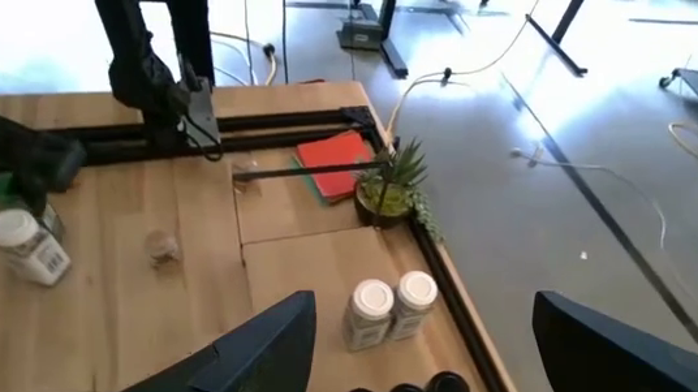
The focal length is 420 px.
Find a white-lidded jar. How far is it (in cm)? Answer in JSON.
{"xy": [35, 255], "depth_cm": 50.2}
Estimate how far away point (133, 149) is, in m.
0.695
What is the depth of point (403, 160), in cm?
68.2
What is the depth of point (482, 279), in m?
1.711
